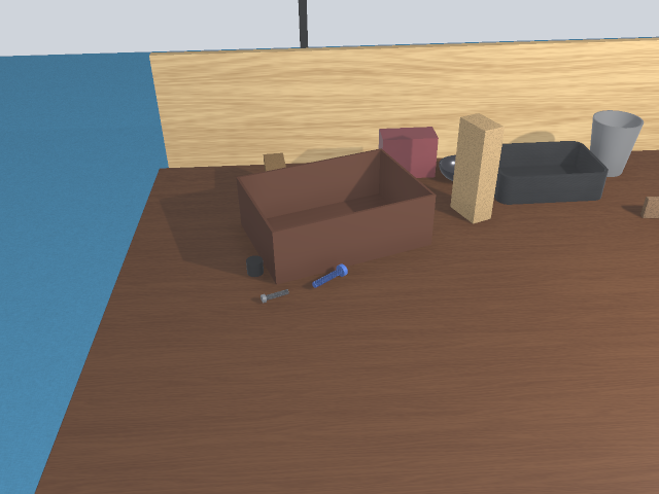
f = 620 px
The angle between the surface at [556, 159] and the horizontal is 90 deg.
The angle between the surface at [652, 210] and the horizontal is 90 deg.
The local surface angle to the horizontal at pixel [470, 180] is 90 deg.
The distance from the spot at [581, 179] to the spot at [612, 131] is 13 centimeters.
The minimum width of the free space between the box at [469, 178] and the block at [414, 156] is 11 centimeters.
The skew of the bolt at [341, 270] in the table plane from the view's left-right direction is 41 deg.
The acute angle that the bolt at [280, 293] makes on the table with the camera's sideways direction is 25 deg.
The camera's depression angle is 34 deg.
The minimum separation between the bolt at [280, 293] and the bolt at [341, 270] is 4 centimeters.
